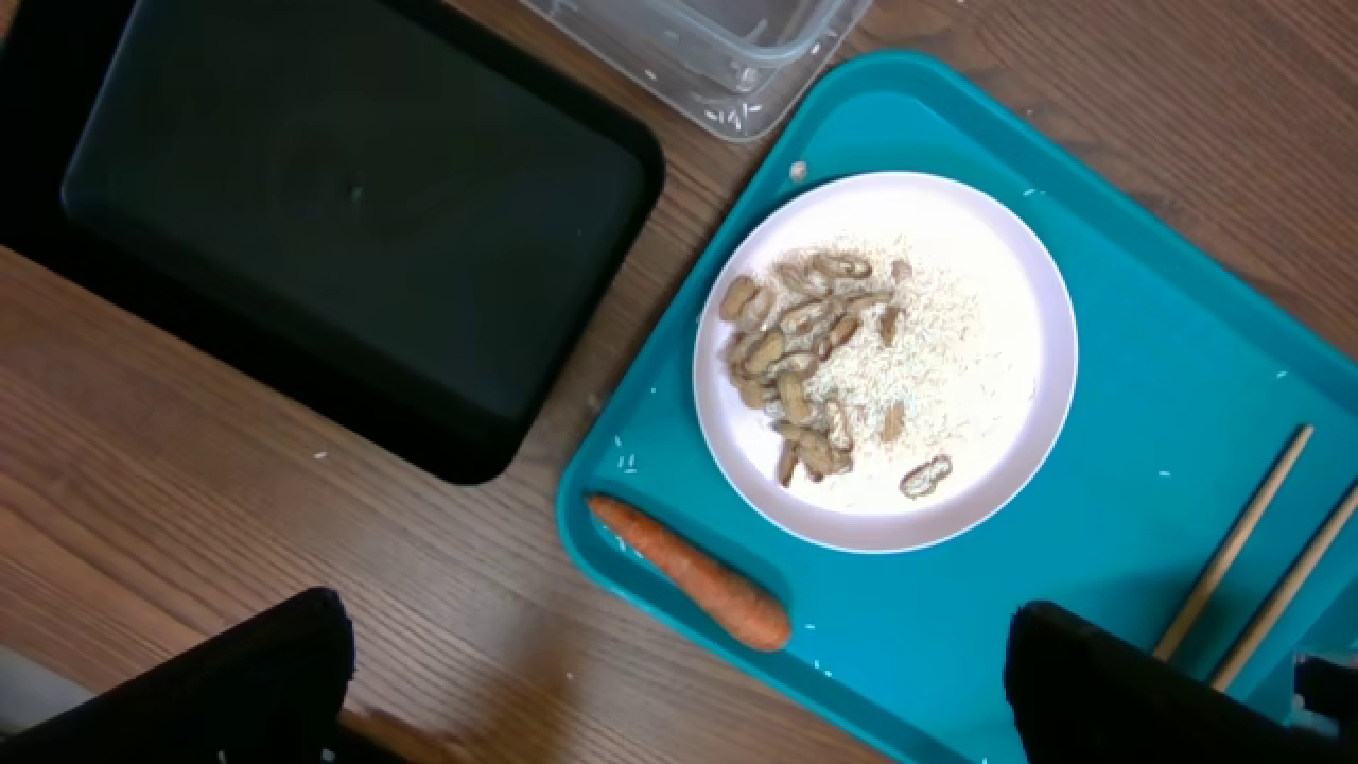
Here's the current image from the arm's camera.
In the real world, how wide is the white plate?
A) 18.8 centimetres
B) 9.1 centimetres

A

In three-dimensional space, how far apart are the black tray at column 276, row 232 and the carrot at column 724, row 593?
A) 28.6 centimetres
B) 15.6 centimetres

A

How far away does the white plate sit from the point where this was shot?
A) 4.7 centimetres
B) 17.3 centimetres
C) 9.0 centimetres
D) 33.1 centimetres

D

What's the range from the camera to the carrot?
A) 17.9 centimetres
B) 35.0 centimetres
C) 9.2 centimetres
D) 68.4 centimetres

B

